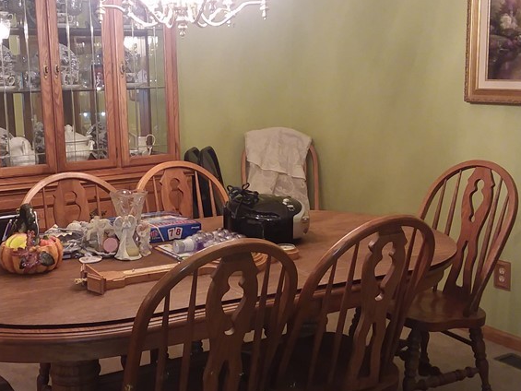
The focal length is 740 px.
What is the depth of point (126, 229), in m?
2.461
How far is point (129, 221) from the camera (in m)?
2.461
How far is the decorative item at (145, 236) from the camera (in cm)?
252.6
